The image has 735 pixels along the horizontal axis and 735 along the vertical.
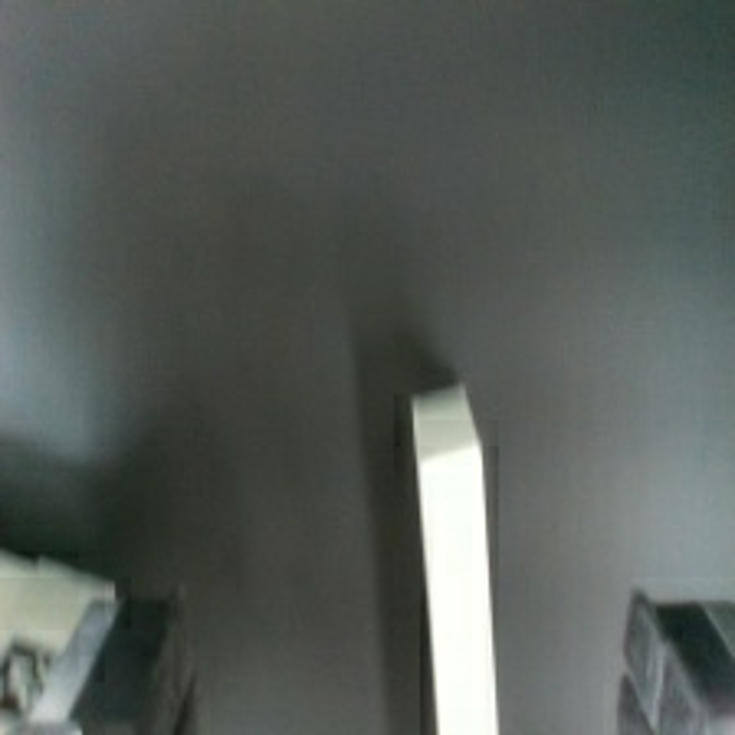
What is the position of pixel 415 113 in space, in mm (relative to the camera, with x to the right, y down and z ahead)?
(15, -49, 182)

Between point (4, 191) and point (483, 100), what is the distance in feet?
0.558

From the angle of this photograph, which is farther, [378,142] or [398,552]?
[398,552]

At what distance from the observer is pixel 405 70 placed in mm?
179

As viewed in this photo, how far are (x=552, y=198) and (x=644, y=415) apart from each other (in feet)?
0.207

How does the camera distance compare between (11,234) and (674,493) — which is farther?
(674,493)

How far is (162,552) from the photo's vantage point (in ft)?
0.688

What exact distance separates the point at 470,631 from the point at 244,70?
136mm

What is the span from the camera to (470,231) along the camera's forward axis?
0.623 ft

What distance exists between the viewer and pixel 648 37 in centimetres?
17.9

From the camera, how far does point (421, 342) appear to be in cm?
19.7

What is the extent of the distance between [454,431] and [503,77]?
71 millimetres

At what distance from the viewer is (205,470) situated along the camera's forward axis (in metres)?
0.204

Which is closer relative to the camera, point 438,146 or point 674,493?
point 438,146

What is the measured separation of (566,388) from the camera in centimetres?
20.1

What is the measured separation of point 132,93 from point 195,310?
0.152ft

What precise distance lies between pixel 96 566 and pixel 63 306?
0.061 m

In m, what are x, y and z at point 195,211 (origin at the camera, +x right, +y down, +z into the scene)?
(-0.064, -0.030, 0.186)

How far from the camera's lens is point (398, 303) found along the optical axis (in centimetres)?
19.4

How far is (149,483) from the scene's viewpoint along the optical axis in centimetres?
20.4

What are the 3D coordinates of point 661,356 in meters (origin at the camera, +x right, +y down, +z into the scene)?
(0.111, -0.001, 0.200)
